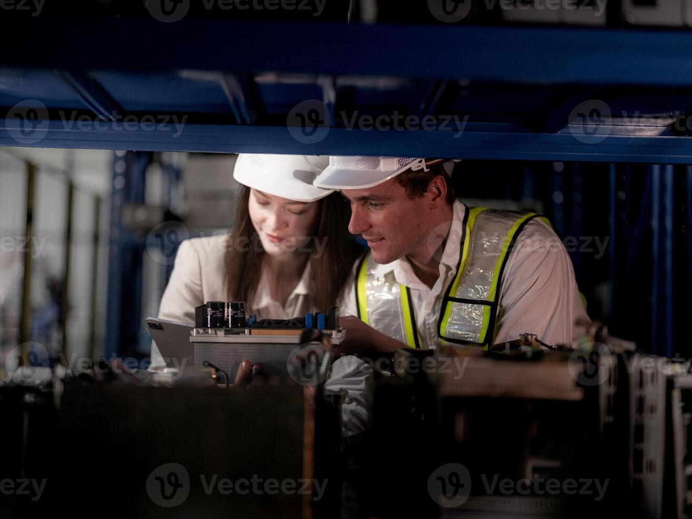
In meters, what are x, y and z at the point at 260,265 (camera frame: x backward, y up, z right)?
(-3.97, -0.04, -0.59)

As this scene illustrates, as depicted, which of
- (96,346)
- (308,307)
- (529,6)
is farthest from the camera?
(96,346)

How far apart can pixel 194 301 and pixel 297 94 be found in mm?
2149

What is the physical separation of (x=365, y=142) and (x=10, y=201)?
657cm

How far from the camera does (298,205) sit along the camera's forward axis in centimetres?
374

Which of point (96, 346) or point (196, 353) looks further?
point (96, 346)

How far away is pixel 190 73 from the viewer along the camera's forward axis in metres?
1.96

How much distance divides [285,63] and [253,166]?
6.77 ft

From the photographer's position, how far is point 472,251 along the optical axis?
10.5 ft

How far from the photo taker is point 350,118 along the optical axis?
2.34 m

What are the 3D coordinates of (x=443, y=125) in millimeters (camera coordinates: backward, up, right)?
(-2323, 543, 397)

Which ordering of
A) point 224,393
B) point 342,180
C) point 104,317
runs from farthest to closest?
point 104,317 → point 342,180 → point 224,393

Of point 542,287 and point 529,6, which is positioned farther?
point 542,287

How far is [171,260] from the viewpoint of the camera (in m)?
5.18

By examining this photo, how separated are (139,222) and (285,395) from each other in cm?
447

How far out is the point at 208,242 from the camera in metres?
4.04

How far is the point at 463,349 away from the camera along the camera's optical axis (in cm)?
177

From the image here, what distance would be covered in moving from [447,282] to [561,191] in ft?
8.07

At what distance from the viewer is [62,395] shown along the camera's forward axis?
1.41m

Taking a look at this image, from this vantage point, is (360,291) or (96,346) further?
(96,346)

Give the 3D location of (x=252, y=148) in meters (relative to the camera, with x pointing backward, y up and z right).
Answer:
(-2.37, 0.46, -0.39)

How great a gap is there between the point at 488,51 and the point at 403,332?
211cm

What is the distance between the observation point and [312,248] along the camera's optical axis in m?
3.78
